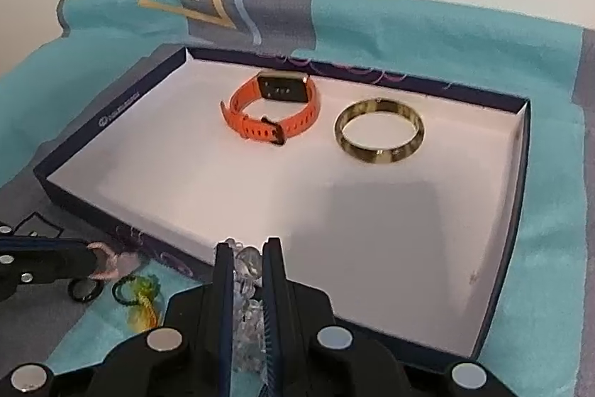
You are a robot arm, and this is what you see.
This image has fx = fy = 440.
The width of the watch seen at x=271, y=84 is 70 millimeters.
